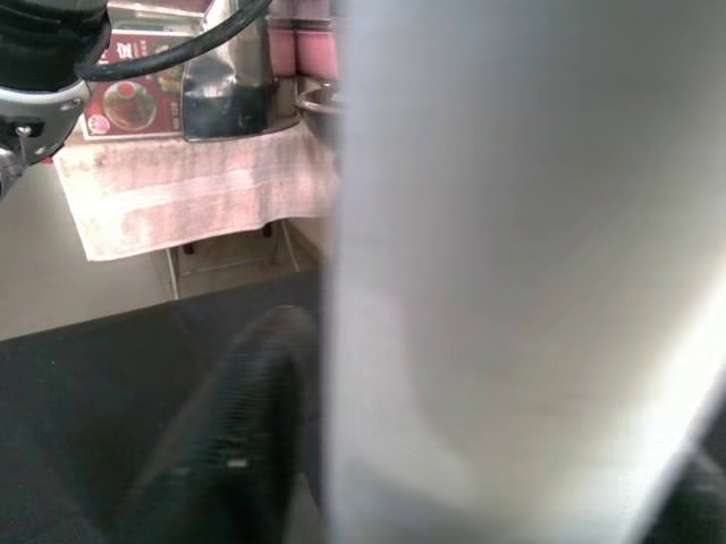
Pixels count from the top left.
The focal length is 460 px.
How far from the camera would you say the point at [213, 139] is? In inches, please. Return JSON.
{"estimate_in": 34.3}

What depth would a depth sensor at the camera report for the point at [76, 493]? In inches, please. Return JSON.
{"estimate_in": 9.5}

Could you work out the distance between the point at [76, 493] and the point at [267, 58]? In inches, please. Return JSON.
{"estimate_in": 33.0}

What's the camera depth reading for the point at [294, 414]? In inches, please. Return JSON.
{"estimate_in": 2.8}

which one is more distant the point at [303, 196] or the point at [146, 200]
Return JSON.
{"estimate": "point at [303, 196]"}

What's the spatial distance between the point at [294, 414] and the point at [213, 139]? In inches, please. Return JSON.
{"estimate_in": 35.0}

Please verify whether the lens is less than 20 inches from the point at [233, 168]. Return JSON.
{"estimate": false}

Estimate the distance from the camera to the point at [267, 58]. In inches, please. Return JSON.
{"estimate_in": 35.0}

